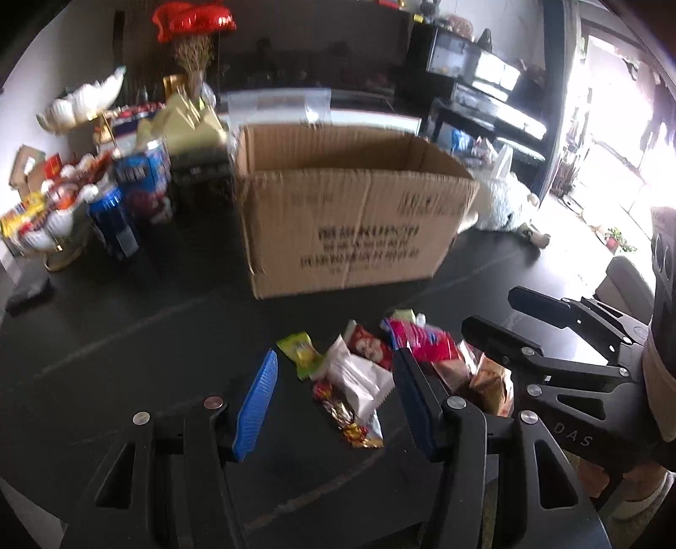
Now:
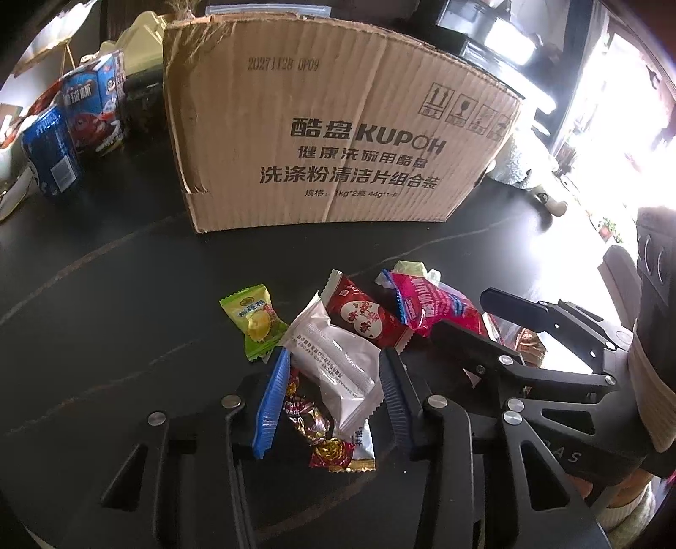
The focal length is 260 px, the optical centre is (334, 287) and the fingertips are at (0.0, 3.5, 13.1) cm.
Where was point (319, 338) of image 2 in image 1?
[343, 362]
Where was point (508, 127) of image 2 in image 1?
[466, 204]
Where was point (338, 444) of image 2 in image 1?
[358, 428]
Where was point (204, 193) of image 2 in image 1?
[263, 274]
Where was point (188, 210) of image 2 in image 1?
[251, 284]
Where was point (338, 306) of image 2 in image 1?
[355, 343]
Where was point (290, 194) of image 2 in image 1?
[319, 273]
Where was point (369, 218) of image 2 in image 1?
[374, 282]
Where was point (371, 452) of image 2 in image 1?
[379, 433]
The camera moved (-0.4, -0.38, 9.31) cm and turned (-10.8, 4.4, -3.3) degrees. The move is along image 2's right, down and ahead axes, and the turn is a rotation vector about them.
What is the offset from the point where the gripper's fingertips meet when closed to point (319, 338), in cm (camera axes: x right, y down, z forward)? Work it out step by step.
Same point in image 1: (343, 362)
Lens distortion: too large to triangulate
Estimated depth ≈ 13.1 cm
Right of the camera = (x - centre x) × depth / focal length = (319 - 334) × 13.1 / 260 = -0.8 cm
Down from the camera = (y - centre y) × depth / focal length = (338 - 287) × 13.1 / 260 = 2.6 cm
From the fingertips = (right, down, depth) - fingertips = (-0.8, 2.6, 13.1) - (0.0, 3.5, 13.1) = (-0.8, -0.9, 0.0) cm
Is that point where the fingertips would close? yes
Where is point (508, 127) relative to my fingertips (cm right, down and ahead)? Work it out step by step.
Same point in image 1: (466, 204)
Lens distortion: too large to triangulate
Estimated depth ≈ 13.1 cm
Right of the camera ≈ 12.8 cm
Down from the camera ≈ -11.7 cm
From the fingertips = (right, down, depth) - fingertips = (12.8, -11.7, 13.1) - (0.0, 3.5, 13.1) = (12.8, -15.2, 0.0) cm
Is that point where the fingertips would close? no
